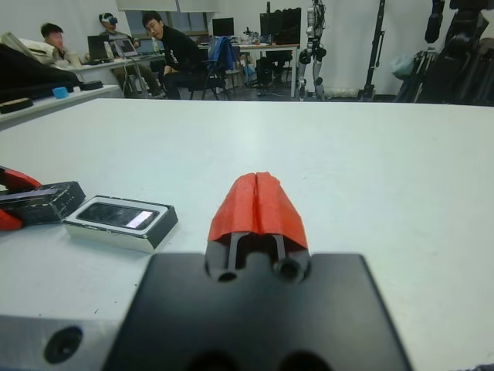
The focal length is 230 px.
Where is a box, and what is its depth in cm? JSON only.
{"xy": [116, 230], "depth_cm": 21.7}
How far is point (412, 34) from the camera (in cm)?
263.1
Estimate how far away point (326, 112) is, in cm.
57.5
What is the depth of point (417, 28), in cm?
258.5
